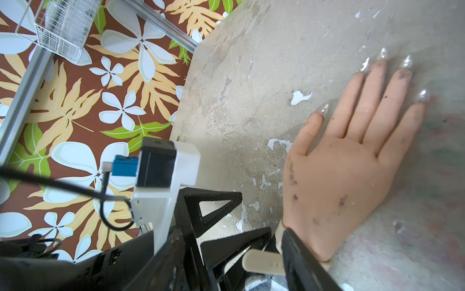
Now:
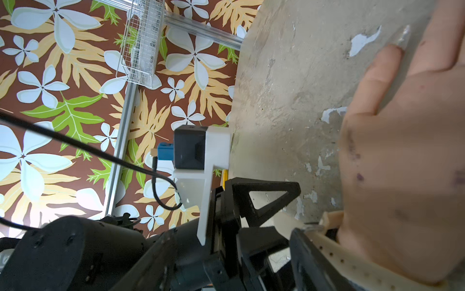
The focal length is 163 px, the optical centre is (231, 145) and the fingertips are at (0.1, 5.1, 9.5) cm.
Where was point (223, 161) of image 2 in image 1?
[191, 180]
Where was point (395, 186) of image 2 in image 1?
[316, 206]
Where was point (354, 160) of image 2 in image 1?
[293, 185]
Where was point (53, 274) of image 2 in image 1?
out of view
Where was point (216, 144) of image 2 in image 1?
[186, 164]
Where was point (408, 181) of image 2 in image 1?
[323, 204]
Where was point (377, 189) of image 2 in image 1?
[304, 205]
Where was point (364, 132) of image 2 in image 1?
[299, 166]
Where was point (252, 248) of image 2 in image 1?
[215, 260]
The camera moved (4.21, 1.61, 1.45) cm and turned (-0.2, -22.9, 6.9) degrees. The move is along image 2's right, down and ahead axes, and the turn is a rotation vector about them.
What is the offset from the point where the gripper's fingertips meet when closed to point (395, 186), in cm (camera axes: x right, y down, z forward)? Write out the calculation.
In image 1: (316, 206)
Lens distortion: small
Corrected for the turn = (316, 206) rotated by (0.2, 22.9, -6.9) degrees = (439, 210)
Shift in x = 439 - 395 = 44 px
Pixels from centre = 439 - 231 = 208 px
Depth = (focal length · move right - pixels from centre · move ahead) / shift = (163 · 4.21 - 208 · 1.45) / 44 = (686.23 - 301.6) / 44 = 384.63 / 44 = 8.7 cm
Right of the camera = (x - centre x) · depth / focal length = (395 - 231) · 8.7 / 163 = 8.8 cm
Down from the camera = (y - centre y) · depth / focal length = (186 - 145) · 8.7 / 163 = 2.2 cm
From the fingertips = (right, down, depth) - fingertips = (8.8, 2.2, 8.7) - (0.1, 5.1, 9.5) = (8.7, -2.9, -0.8) cm
Between the fingers? no
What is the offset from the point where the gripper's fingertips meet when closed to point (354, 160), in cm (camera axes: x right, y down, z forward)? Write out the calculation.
In image 1: (293, 185)
Lens distortion: small
Corrected for the turn = (293, 185) rotated by (0.2, 22.9, -6.9) degrees = (393, 182)
Shift in x = 393 - 354 = 39 px
Pixels from centre = 393 - 231 = 162 px
Depth = (focal length · move right - pixels from centre · move ahead) / shift = (163 · 4.21 - 162 · 1.45) / 39 = (686.23 - 234.9) / 39 = 451.33 / 39 = 11.6 cm
Right of the camera = (x - centre x) · depth / focal length = (354 - 231) · 11.6 / 163 = 8.8 cm
Down from the camera = (y - centre y) · depth / focal length = (160 - 145) · 11.6 / 163 = 1.1 cm
From the fingertips = (right, down, depth) - fingertips = (8.8, 1.1, 11.6) - (0.1, 5.1, 9.5) = (8.7, -4.0, 2.1) cm
Between the fingers? no
